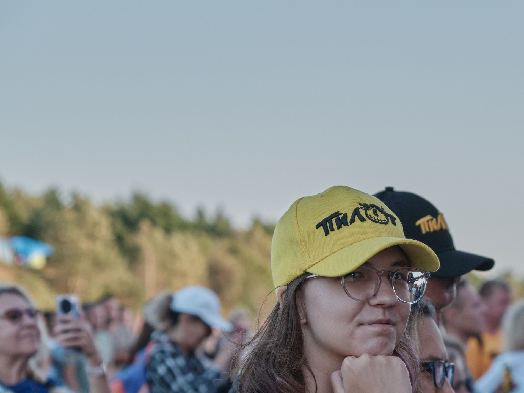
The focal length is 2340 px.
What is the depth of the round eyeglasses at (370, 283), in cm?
309.0
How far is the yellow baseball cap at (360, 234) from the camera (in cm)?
309.0
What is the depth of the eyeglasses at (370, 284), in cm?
309.0
